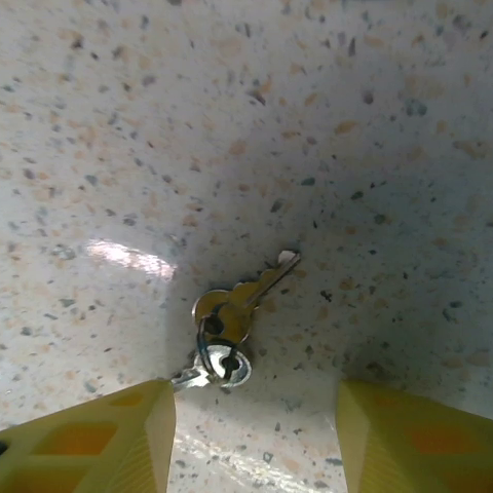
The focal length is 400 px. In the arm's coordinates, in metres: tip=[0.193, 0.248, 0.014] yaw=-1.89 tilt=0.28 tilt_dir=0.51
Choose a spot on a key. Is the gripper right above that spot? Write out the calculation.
Key: at (230, 308)
Where the gripper would land: (259, 387)
Offset right in the image ≈ -0.006 m
Offset up in the image ≈ 0.021 m
Image right, in the arm's axes = (cos(yaw), sin(yaw)) = (cos(-1.89), sin(-1.89)) = (-0.314, -0.949)
Image up, in the arm's axes = (-sin(yaw), cos(yaw)) = (0.949, -0.314)
Move = offset right × image right + offset up × image up = -0.006 × (-0.314, -0.949) + 0.021 × (0.949, -0.314) = (0.022, -0.001) m
Goal = tip + move = (0.193, 0.248) + (0.022, -0.001) = (0.215, 0.247) m
Length of the move = √(0.022² + (-0.001)²) = 0.022 m
Lined up (within 0.02 m)? 0.022 ≥ 0.02, so no
